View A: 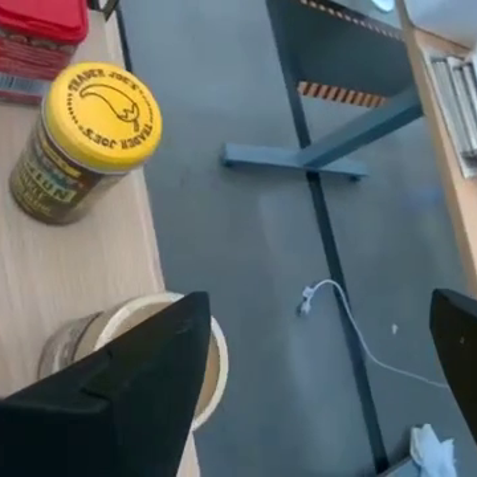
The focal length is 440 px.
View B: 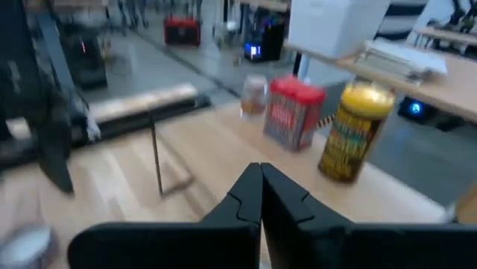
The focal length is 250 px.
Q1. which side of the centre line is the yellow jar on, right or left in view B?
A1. Right.

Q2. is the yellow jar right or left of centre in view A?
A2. Left.

